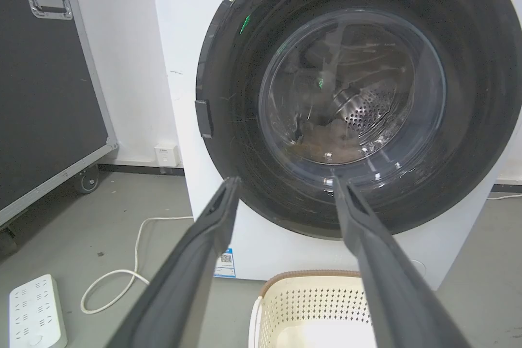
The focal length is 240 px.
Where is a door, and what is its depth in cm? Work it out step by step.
Position in the image: (474, 120)
Edge pixels: (197, 119), (516, 119)
Span in the image = 516 − 197 = 319 px
True span ≈ 49.0 cm
Distance from the camera = focal length × true span ÷ span in the image = 240 × 49.0 ÷ 319 = 36.9 cm
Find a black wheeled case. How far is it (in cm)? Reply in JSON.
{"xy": [30, 96], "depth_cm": 69.1}
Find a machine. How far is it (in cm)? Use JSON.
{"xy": [180, 96], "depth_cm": 40.3}
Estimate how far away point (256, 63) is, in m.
0.373
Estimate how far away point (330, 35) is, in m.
0.370
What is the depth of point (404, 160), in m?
0.451
